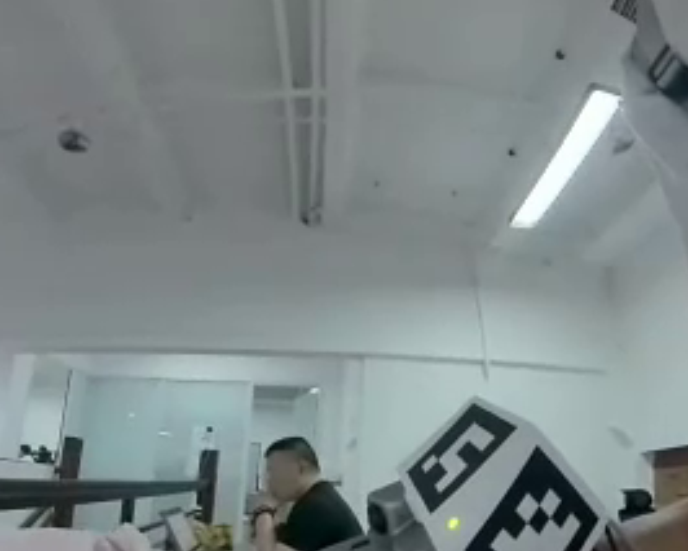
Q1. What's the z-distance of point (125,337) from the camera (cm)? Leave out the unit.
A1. 302.9

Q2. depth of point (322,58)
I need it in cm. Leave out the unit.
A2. 231.4

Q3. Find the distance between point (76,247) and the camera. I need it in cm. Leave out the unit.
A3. 334.7

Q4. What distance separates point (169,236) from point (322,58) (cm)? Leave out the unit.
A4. 210.4

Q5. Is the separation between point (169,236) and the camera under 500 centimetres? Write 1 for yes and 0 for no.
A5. 1

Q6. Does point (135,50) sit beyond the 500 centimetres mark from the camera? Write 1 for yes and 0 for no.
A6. 0

